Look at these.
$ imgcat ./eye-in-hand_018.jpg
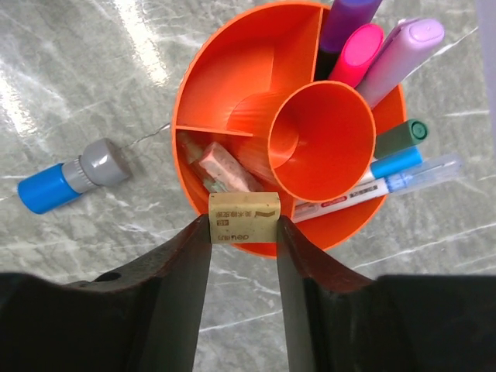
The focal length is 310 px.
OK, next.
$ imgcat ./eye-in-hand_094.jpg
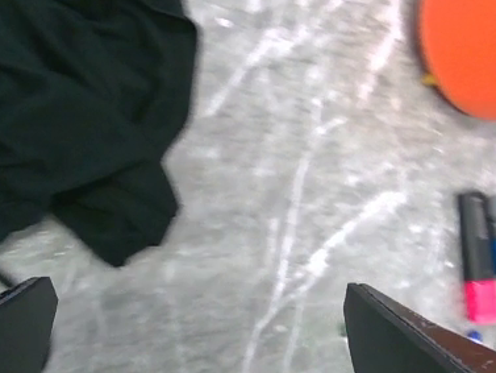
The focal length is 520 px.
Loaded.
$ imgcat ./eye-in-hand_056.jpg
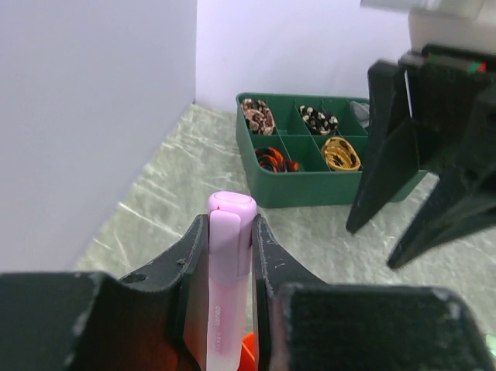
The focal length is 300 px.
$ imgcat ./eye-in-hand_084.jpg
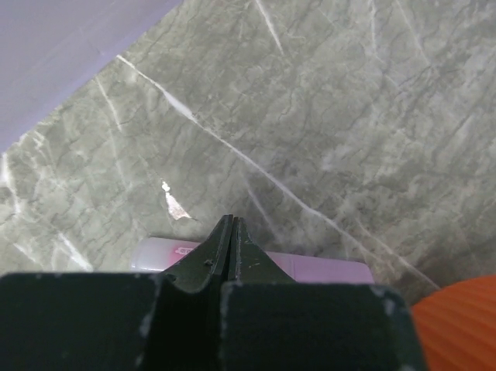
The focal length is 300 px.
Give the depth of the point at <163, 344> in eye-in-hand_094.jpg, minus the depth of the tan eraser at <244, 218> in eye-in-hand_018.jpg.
0.184 metres
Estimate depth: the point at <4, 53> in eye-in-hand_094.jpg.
Approximately 0.250 metres
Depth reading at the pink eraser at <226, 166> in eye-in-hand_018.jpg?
Approximately 0.204 metres
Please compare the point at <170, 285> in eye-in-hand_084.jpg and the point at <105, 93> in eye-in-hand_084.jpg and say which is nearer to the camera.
The point at <170, 285> in eye-in-hand_084.jpg
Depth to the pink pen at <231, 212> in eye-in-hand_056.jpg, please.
Approximately 0.126 metres
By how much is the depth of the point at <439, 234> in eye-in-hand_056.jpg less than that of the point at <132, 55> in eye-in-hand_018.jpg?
0.035 metres
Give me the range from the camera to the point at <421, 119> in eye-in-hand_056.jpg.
Approximately 0.200 metres
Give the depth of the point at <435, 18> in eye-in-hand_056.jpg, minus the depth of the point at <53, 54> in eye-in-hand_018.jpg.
-0.060 metres
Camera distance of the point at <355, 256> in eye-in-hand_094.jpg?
Approximately 0.388 metres
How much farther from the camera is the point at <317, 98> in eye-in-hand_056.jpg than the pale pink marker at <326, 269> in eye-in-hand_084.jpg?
0.458 metres
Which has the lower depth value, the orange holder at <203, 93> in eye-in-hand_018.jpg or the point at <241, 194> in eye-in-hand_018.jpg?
The point at <241, 194> in eye-in-hand_018.jpg
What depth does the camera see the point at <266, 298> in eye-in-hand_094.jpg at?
Approximately 0.356 metres
